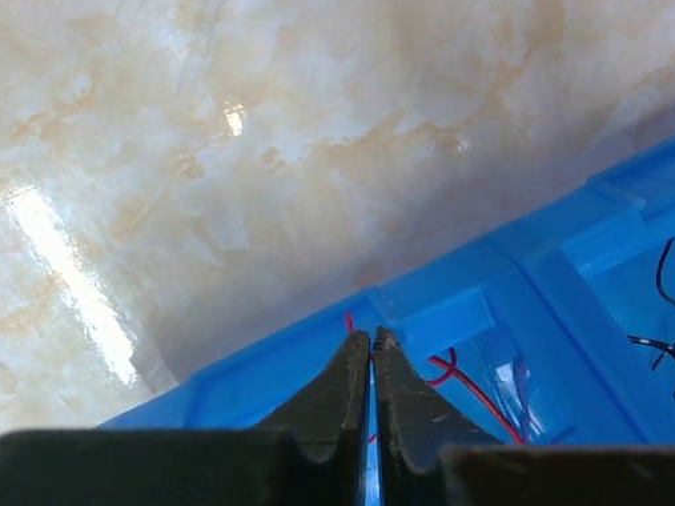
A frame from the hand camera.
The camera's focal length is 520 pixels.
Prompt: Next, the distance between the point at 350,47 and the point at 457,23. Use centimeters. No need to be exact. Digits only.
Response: 4

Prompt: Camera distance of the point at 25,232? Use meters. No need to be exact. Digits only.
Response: 0.19

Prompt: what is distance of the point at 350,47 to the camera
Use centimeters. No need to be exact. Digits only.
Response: 18

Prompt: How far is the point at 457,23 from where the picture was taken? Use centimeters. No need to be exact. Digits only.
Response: 18

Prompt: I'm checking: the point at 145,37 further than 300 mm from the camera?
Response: no

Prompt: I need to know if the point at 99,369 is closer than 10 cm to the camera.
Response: no

